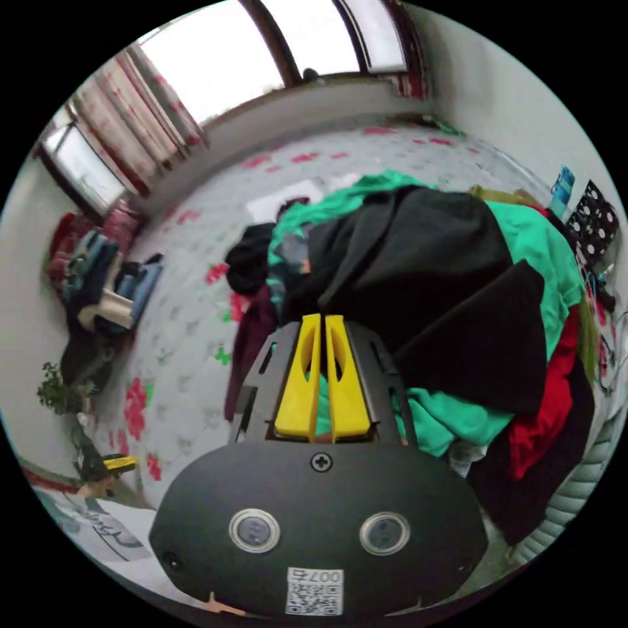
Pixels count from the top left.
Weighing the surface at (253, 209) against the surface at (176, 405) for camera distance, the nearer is the surface at (176, 405).
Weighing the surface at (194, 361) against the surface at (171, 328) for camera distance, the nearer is the surface at (194, 361).
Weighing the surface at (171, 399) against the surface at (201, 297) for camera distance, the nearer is the surface at (171, 399).
